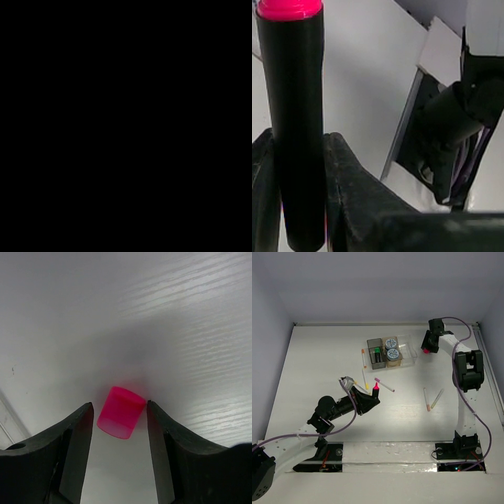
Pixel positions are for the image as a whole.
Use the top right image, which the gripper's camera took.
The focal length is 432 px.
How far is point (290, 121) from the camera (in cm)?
11.4
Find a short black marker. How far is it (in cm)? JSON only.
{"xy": [293, 107], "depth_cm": 11.2}
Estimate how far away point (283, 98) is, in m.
0.111
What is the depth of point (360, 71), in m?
0.531
